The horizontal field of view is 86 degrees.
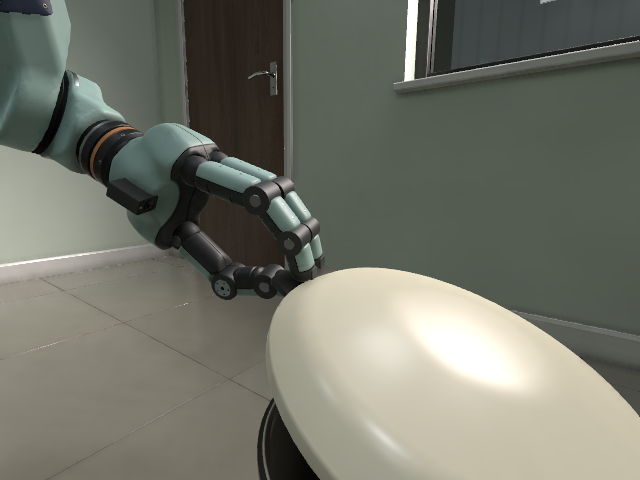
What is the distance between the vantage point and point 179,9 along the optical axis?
1999 millimetres

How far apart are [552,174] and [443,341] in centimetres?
109.3

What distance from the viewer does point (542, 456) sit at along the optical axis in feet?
0.482

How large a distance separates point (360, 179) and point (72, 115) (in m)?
1.220

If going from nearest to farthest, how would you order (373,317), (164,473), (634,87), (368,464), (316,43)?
(368,464) < (373,317) < (164,473) < (634,87) < (316,43)

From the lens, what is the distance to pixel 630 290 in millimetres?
971

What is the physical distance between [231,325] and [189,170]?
1.071 metres

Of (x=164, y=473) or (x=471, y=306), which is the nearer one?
(x=471, y=306)

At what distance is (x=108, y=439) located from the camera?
695 mm

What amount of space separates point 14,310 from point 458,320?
5.769 feet

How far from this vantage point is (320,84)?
150.1cm

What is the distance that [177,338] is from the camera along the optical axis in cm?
114.4

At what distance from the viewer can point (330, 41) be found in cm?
144.5

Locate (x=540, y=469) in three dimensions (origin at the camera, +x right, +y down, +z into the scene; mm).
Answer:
(91, 95, 142)

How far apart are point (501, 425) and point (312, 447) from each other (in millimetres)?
85

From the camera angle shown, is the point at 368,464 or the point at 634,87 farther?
the point at 634,87

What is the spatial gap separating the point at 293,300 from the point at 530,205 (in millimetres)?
1105

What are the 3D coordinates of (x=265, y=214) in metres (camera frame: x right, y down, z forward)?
(-0.041, -0.019, 0.261)

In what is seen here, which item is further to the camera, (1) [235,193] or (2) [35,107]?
(2) [35,107]

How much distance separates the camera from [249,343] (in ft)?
3.655

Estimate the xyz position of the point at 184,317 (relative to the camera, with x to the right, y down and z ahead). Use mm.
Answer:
(-520, 297, 1320)

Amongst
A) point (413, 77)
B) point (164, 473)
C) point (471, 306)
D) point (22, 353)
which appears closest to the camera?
point (471, 306)

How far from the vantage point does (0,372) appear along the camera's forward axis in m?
0.932
